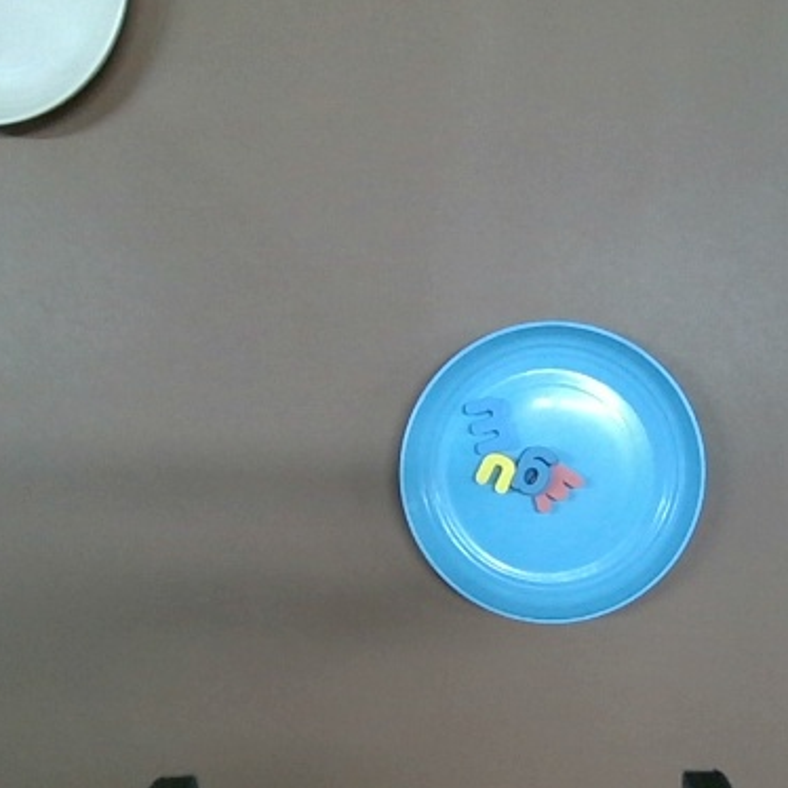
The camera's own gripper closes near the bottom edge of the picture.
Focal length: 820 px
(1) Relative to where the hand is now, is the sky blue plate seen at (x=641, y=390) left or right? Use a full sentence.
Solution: To reach the sky blue plate seen at (x=641, y=390), the hand has to go right.
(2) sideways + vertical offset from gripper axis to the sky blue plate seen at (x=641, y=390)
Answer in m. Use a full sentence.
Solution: The sideways and vertical offset from the gripper's axis to the sky blue plate seen at (x=641, y=390) is 0.108 m to the right and 0.080 m up.
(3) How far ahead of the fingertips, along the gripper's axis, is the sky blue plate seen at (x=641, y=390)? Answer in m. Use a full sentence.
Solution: Counting only the direction the gripper points, the sky blue plate seen at (x=641, y=390) is ahead of the jaw tips by 0.381 m.
